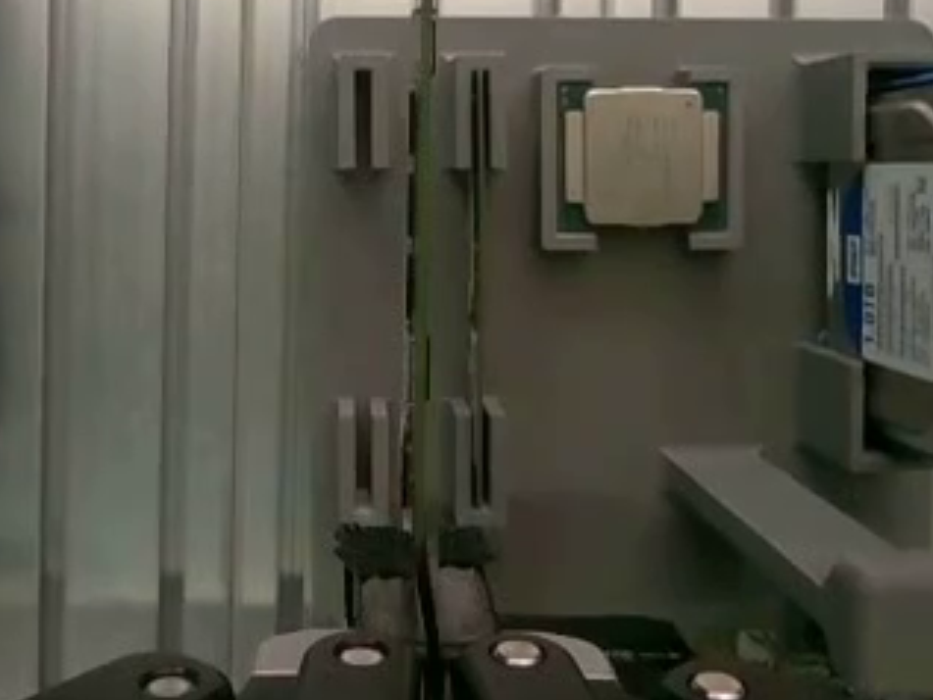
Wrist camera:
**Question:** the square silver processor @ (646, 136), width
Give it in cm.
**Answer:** 3.8 cm.

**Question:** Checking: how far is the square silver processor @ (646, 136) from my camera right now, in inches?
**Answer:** 14.4 in.

